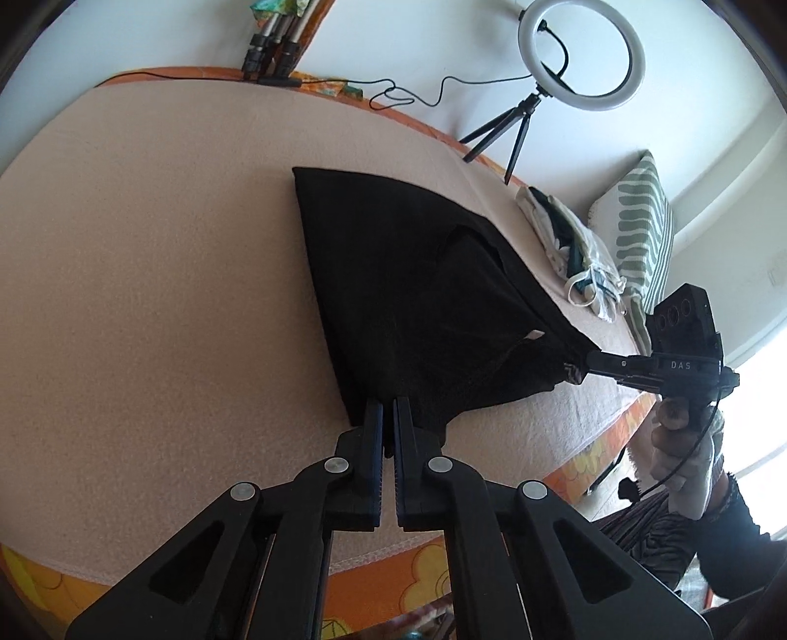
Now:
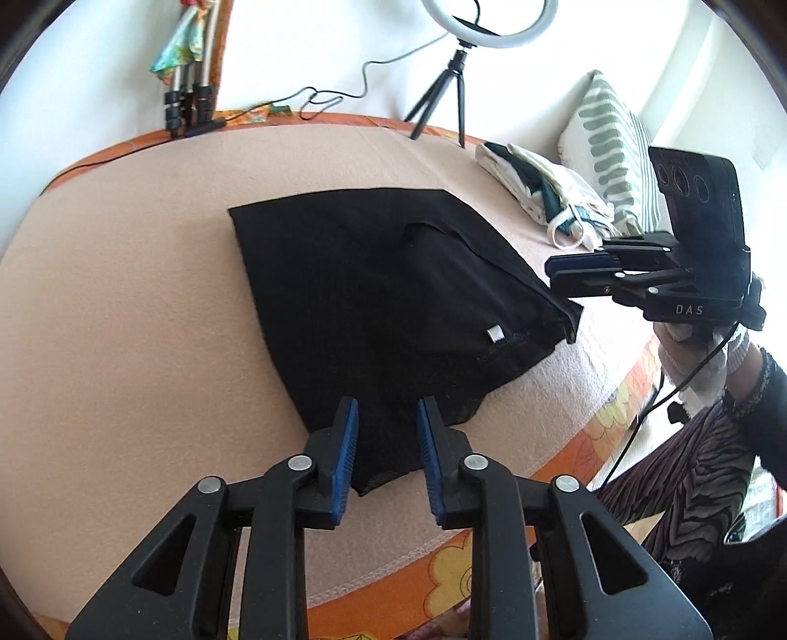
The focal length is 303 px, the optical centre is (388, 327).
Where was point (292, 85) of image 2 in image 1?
[375, 72]
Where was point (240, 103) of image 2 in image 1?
[317, 71]
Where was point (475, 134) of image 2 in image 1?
[519, 177]
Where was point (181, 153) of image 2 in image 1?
[252, 97]
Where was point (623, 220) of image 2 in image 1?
[630, 296]
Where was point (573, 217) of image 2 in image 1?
[590, 279]
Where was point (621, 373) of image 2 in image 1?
[599, 430]
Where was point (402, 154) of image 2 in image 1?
[454, 172]
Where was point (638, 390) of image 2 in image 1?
[609, 450]
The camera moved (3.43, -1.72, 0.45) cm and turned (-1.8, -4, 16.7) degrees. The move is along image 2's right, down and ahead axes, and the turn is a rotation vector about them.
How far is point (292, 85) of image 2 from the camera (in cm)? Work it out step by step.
Same point in image 1: (375, 72)
Lens distortion: too large to triangulate
Depth by eye ≈ 37.9 cm
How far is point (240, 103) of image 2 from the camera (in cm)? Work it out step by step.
Same point in image 1: (317, 71)
Lens distortion: too large to triangulate
Depth by eye ≈ 36.2 cm
